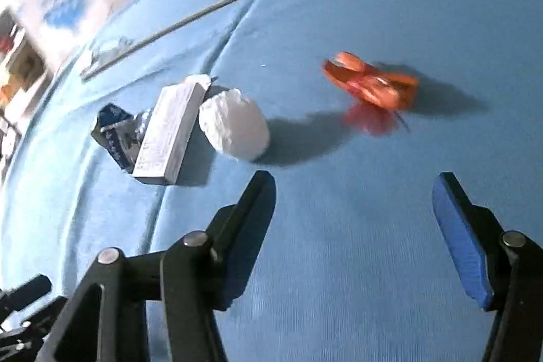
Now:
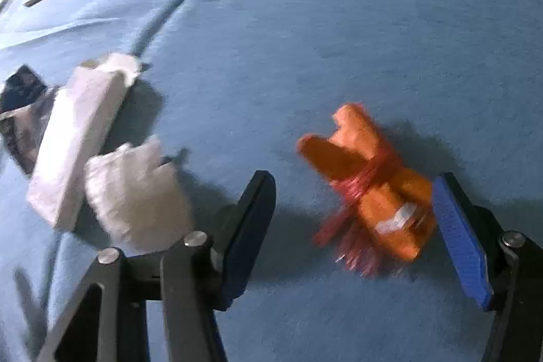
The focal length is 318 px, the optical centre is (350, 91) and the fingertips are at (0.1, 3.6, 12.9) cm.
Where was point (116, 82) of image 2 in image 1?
[197, 87]
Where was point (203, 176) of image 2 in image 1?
[270, 114]
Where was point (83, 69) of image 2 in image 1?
[169, 87]
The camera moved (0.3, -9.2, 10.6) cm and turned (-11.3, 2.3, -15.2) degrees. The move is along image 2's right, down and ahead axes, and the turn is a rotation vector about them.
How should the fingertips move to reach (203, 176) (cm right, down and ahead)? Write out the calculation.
Match in image 1: (270, 114)
Lens distortion: significant, but it mostly cancels in the depth
With the camera's turn undone = (270, 114) rotated by (11.3, -2.3, 15.2) degrees = (260, 28)
Shift in y = 28 - 176 = -148 px
Pixels from centre = 28 - 91 = -63 px
Depth = (focal length * move down - pixels from centre * move ahead) / shift = (318 * (-9.2) - (-63) * 10.6) / (-148) = (-2925.6 - (-667.8)) / (-148) = -2257.8 / (-148) = 15.3 cm
Right of the camera ≈ -7.9 cm
Down from the camera ≈ 4.5 cm
Offset = (right, down, depth) - fingertips = (-7.9, 4.5, 15.3) - (0.1, 3.6, 12.9) = (-8.0, 0.9, 2.4) cm
Between the fingers? no
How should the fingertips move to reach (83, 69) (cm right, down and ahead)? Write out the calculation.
Match in image 1: (169, 87)
Lens distortion: significant, but it mostly cancels in the depth
With the camera's turn undone = (169, 87) rotated by (11.3, -2.3, 15.2) degrees = (161, -30)
Shift in y = -30 - 69 = -99 px
Pixels from centre = -30 - 91 = -121 px
Depth = (focal length * move down - pixels from centre * move ahead) / shift = (318 * (-9.2) - (-121) * 10.6) / (-99) = (-2925.6 - (-1282.6)) / (-99) = -1643 / (-99) = 16.6 cm
Right of the camera ≈ -19.0 cm
Down from the camera ≈ -1.6 cm
Offset = (right, down, depth) - fingertips = (-19.0, -1.6, 16.6) - (0.1, 3.6, 12.9) = (-19.1, -5.2, 3.7) cm
Between the fingers? no
